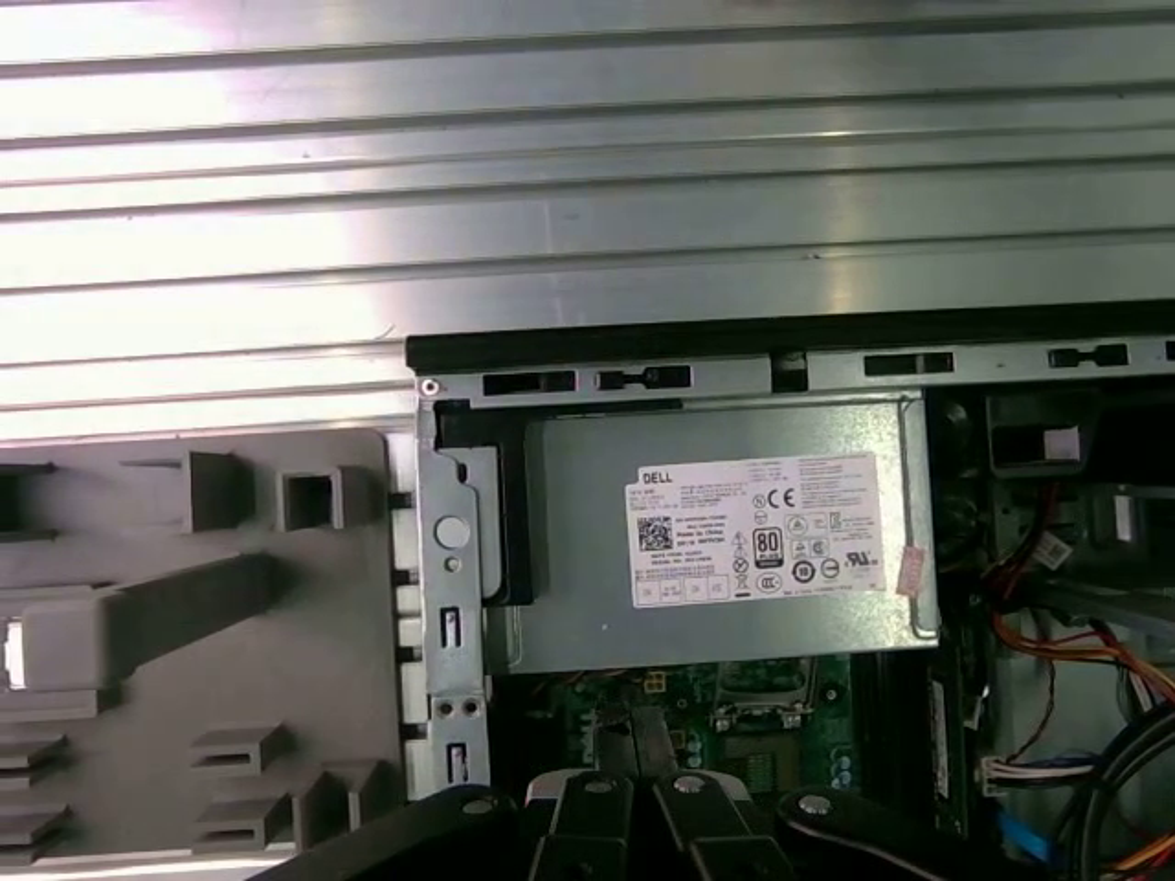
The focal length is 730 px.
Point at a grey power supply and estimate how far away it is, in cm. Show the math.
Pixel: (716, 553)
Edges: (533, 542), (927, 518)
Size in the image = sqrt((927 - 533)^2 + (542 - 518)^2) = 395 px
Real size: about 12.0 cm
Depth = focal length * real size / size in the image = 730 * 12.0 / 395 = 22.2 cm
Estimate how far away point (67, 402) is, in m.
0.379
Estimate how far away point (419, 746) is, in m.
0.374
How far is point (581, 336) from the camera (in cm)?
21.2
